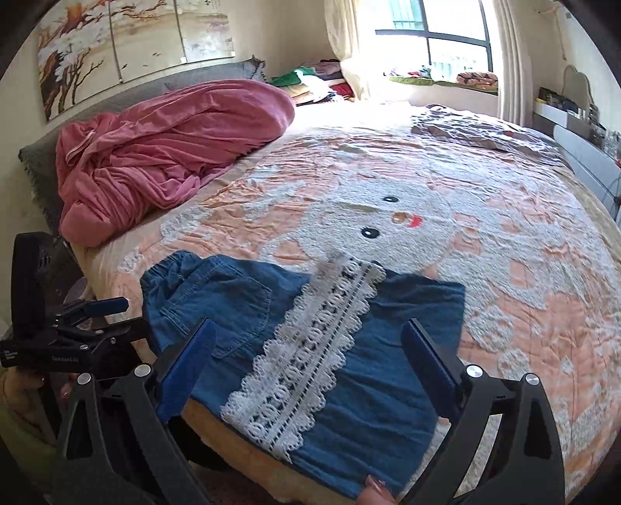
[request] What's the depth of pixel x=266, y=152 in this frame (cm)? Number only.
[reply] 81.1
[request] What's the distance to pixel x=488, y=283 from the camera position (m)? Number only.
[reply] 0.234
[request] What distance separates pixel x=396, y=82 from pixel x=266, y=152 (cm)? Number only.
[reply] 235.6
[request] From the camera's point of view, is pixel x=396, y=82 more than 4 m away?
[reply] No.
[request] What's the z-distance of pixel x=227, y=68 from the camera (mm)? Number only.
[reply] 1547
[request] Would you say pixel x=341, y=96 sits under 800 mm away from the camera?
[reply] No.
